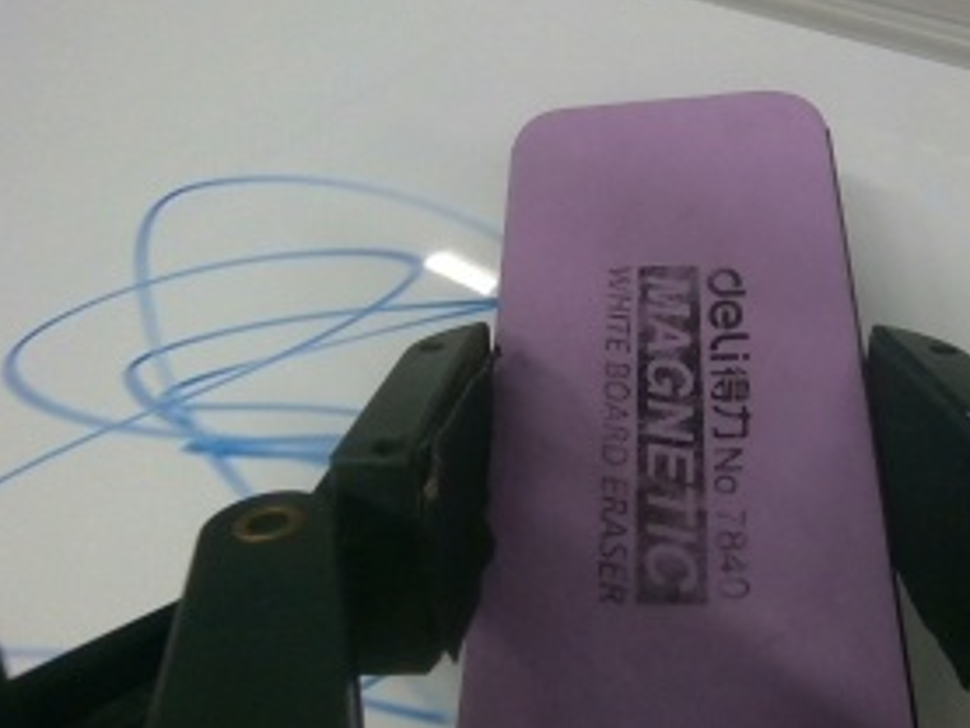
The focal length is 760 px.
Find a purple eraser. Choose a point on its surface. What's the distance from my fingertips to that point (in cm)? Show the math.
Where the fingertips would meet: at (661, 390), depth ~ 11.2 cm
Purple eraser: at (688, 631), depth ~ 7.7 cm
Forward = object depth - fingertip depth = 7.7 - 11.2 = -3.5 cm
Right of the fingertips ~ 0.0 cm
Down from the fingertips ~ 2.3 cm
Straight-line distance = sqrt(forward**2 + right**2 + down**2) = sqrt((-3.5)**2 + 0.0**2 + 2.3**2) = 4.2 cm
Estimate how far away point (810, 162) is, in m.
0.098
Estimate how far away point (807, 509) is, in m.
0.081
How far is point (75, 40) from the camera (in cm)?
19.6
